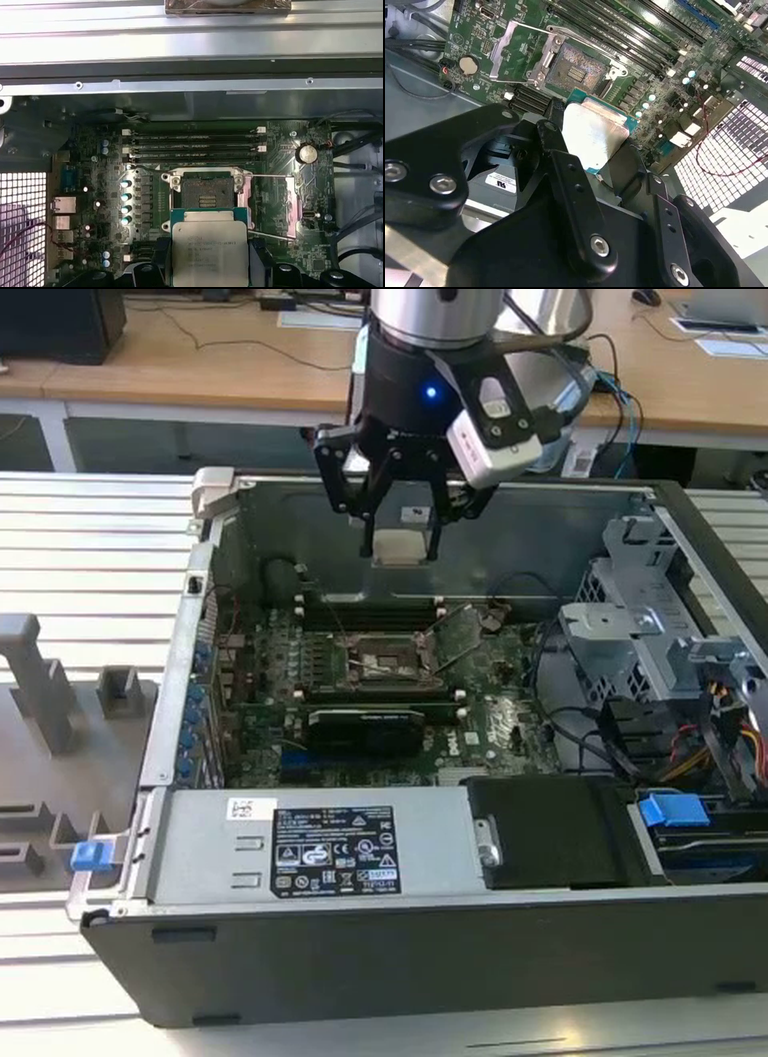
**From the camera's point of view, is pixel (301, 99) or the cover plate at (290, 207) farther away? Return JSON.**
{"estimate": "cover plate at (290, 207)"}

**Quick one: depth of the silver-topped chip at (208, 257) in millimeters? Return JSON.**
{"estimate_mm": 150}

**Please give distance of pixel (231, 147) from pixel (245, 225). (in millimeters) Return JSON.**
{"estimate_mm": 157}

**Quick one: depth of the socket at (207, 195) in millimeters? Return JSON.**
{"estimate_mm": 297}

**What's the 3D distance the green circuit board at (94, 184) to the socket at (207, 195) in millimeters? Return JSON.**
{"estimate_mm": 129}

